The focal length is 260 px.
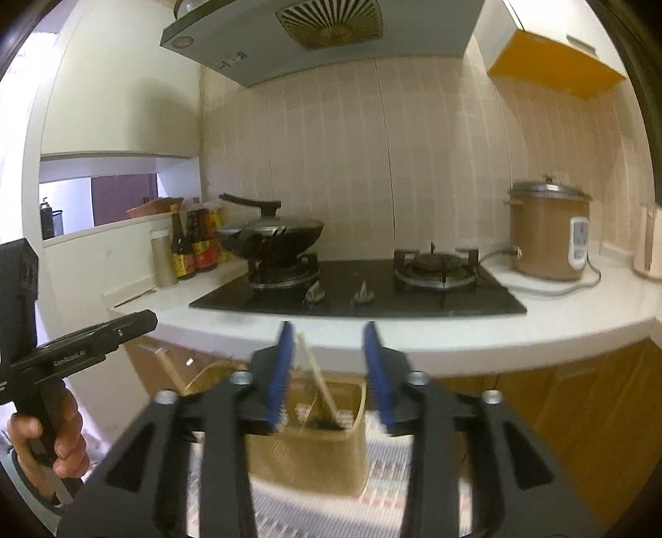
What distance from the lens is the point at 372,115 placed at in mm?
781

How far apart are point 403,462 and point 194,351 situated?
46.5 cm

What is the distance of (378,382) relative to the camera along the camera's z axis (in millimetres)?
79

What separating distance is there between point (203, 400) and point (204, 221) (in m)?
0.990

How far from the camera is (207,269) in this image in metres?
0.921

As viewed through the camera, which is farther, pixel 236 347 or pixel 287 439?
pixel 236 347

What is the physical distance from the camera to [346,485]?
199 millimetres

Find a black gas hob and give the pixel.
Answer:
[360, 290]

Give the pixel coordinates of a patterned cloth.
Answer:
(385, 488)

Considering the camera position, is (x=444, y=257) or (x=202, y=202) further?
(x=202, y=202)

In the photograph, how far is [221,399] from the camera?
6.6cm

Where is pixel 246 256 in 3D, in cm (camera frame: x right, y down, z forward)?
(-21.8, -3.3, 63.9)

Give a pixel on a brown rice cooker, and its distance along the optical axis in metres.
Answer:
(546, 236), 0.453 metres

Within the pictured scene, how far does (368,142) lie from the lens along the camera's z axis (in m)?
0.816

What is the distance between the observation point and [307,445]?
177mm

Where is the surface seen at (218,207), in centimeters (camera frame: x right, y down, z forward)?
(-49.8, -27.7, 103.9)

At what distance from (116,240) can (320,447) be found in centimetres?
85.1

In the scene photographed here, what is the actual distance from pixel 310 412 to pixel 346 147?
847mm

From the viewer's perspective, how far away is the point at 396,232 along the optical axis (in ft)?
2.884

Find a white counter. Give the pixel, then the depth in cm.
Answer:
(455, 331), 35.2 cm

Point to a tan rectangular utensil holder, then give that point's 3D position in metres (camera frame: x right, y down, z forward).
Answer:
(315, 447), at (-0.013, 0.150, 0.176)

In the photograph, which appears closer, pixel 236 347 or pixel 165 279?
pixel 236 347

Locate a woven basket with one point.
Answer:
[207, 377]
